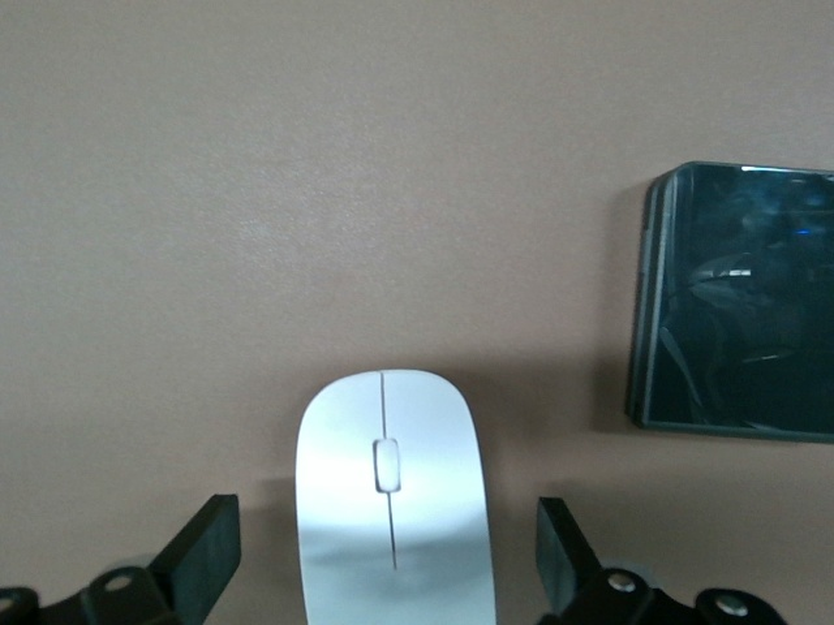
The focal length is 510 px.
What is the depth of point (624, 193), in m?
0.160
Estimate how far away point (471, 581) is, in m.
0.143
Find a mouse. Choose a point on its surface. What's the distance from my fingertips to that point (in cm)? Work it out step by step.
Where the fingertips would meet: pixel (389, 508), depth ≈ 16.4 cm
Mouse: pixel (388, 474), depth ≈ 14.5 cm
Ahead = object depth - fingertip depth = 14.5 - 16.4 = -1.9 cm
Right of the fingertips ≈ 0.1 cm
Down from the fingertips ≈ -1.7 cm
Distance = √(ahead² + right² + down²) = √((-1.9)² + 0.1² + (-1.7)²) = 2.6 cm
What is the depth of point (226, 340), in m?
0.166
